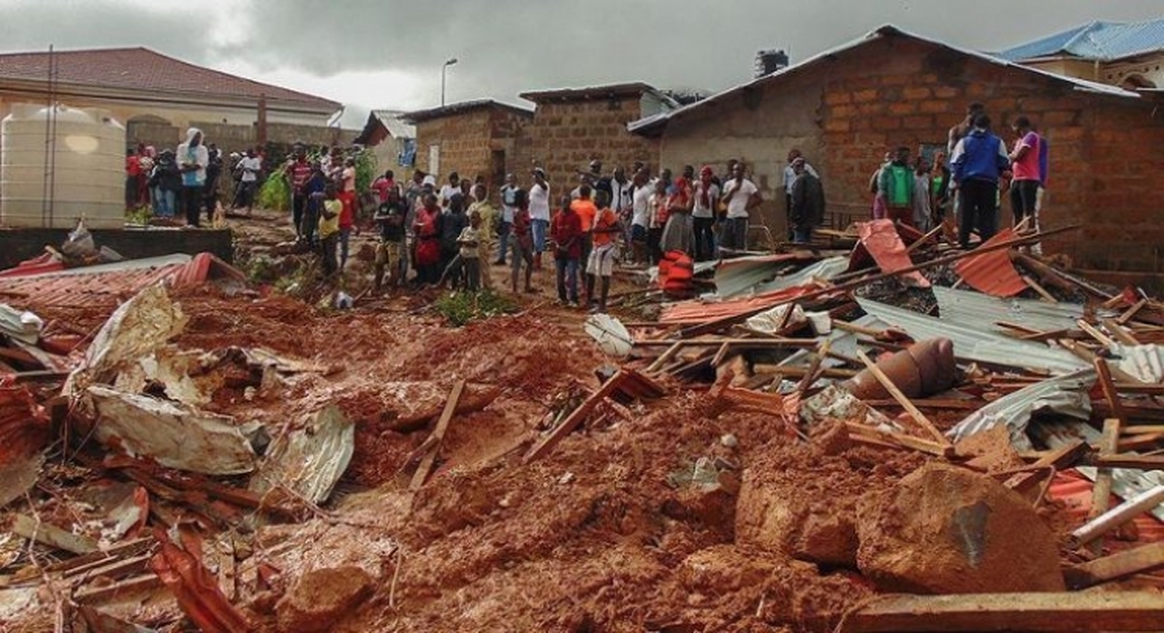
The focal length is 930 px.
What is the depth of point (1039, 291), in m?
8.852
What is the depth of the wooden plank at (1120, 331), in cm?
734.2
